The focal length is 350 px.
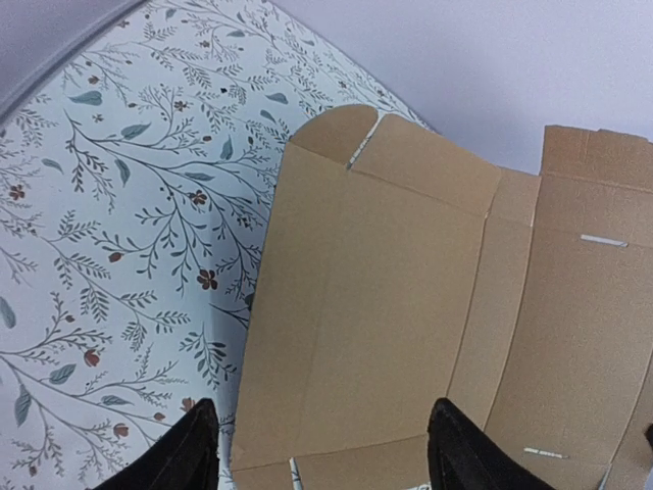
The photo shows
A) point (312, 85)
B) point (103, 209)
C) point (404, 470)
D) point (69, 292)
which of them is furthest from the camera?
point (312, 85)

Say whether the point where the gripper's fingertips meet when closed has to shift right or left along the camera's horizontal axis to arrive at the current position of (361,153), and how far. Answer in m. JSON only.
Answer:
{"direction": "right", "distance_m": 0.030}

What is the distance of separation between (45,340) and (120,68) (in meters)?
0.270

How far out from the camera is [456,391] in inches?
13.42

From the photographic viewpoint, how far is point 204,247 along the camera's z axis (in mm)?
289

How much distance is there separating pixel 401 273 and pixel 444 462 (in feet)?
0.745

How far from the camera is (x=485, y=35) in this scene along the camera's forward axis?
453 millimetres

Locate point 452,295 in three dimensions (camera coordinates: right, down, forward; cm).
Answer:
(13.2, 5.7, 33.7)

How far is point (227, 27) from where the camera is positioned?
40.1 centimetres

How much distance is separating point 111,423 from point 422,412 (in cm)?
29.7

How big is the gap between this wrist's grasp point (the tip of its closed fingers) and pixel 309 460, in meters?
0.230

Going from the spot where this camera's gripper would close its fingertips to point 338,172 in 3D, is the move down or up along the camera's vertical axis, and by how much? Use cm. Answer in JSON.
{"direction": "up", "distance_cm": 10.4}

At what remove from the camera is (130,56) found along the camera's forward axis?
299 mm

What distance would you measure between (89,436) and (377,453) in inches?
10.18

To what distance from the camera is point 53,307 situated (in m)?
0.197

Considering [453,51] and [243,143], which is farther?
[453,51]

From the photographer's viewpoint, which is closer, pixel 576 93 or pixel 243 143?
pixel 243 143

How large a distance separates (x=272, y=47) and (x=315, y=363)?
1.363ft

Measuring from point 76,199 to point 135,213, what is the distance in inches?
2.10

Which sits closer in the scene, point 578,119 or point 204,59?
point 204,59

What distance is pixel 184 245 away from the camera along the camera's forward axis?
0.278 metres

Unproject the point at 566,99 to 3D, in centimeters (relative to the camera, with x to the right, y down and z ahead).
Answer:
(44.4, -25.6, 49.3)

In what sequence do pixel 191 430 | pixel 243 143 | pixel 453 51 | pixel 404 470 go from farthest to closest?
pixel 453 51 → pixel 243 143 → pixel 404 470 → pixel 191 430

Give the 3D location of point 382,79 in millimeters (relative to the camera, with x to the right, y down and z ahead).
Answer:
(105, -288, 573)

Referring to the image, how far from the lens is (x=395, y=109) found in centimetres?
57.0

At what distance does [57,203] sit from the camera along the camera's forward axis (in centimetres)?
22.0

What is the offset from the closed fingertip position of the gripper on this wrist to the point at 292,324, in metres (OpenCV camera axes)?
(-0.023, 0.009, 0.157)
